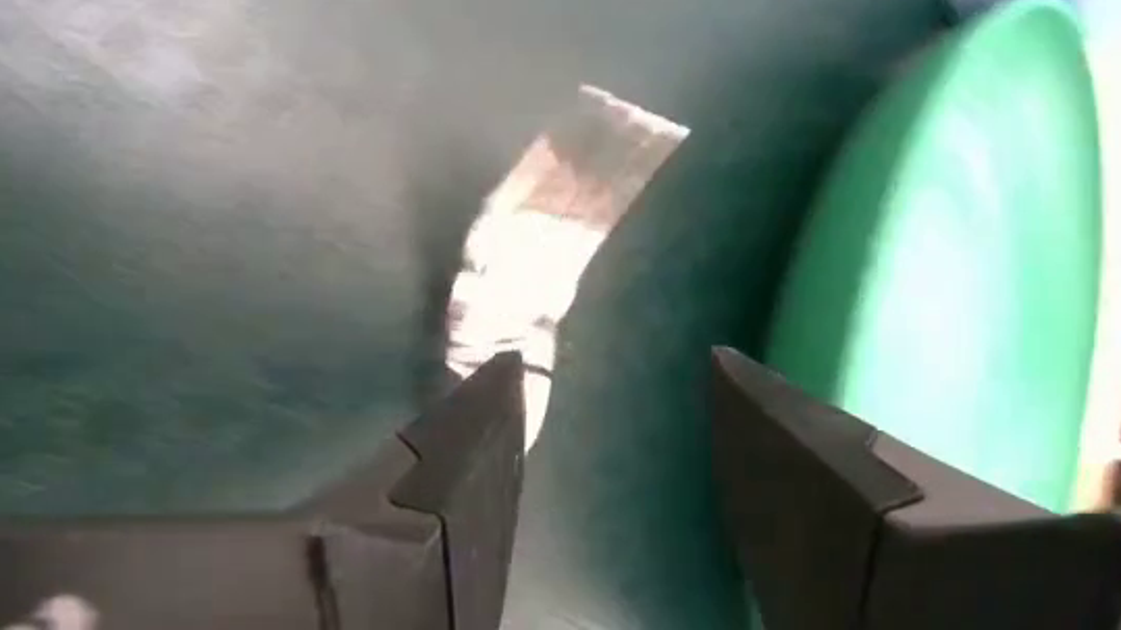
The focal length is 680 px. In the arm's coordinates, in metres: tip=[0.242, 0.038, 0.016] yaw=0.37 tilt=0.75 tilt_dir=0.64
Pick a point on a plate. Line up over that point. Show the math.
Plate: pixel (941, 238)
Spot straight below the gripper: (515, 346)
Gap right in the image ≈ 0.184 m
Gap up in the image ≈ 0.006 m
Image right, in the arm's axes = (cos(yaw), sin(yaw)) = (cos(0.37), sin(0.37)) = (0.932, 0.362)
Image up, in the arm's axes = (-sin(yaw), cos(yaw)) = (-0.362, 0.932)
Move = gap right * image right + gap up * image up = 0.184 * (0.932, 0.362) + 0.006 * (-0.362, 0.932) = (0.169, 0.072) m
New position = tip + move = (0.242, 0.038) + (0.169, 0.072) = (0.411, 0.110) m
Distance to move = sqrt(0.169^2 + 0.072^2) = 0.184 m
Lined up before the move (within 0.02 m)? 0.184 >= 0.02, so no
